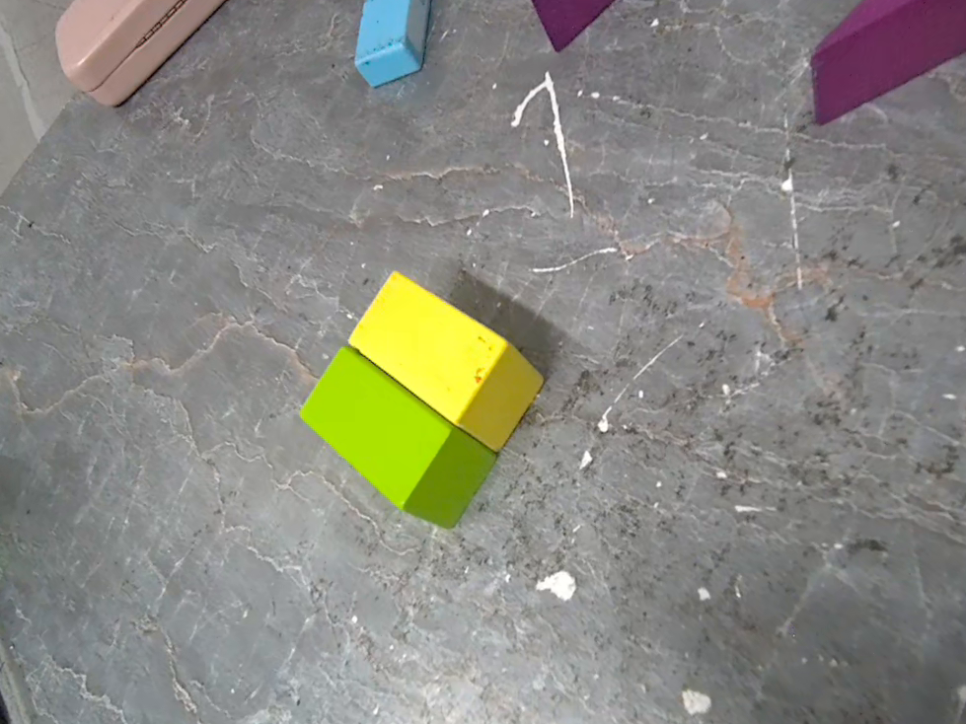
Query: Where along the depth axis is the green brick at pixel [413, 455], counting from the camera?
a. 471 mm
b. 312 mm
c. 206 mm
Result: c
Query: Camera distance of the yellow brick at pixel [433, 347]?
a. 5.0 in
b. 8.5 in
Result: b
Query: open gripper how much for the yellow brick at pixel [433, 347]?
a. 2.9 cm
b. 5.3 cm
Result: a
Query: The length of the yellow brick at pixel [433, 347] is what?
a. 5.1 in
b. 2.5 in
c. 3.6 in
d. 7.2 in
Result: b
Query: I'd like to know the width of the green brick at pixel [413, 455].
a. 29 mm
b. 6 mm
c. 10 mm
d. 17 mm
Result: a
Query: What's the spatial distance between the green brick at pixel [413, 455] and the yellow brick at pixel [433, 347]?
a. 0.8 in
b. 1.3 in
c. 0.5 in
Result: b
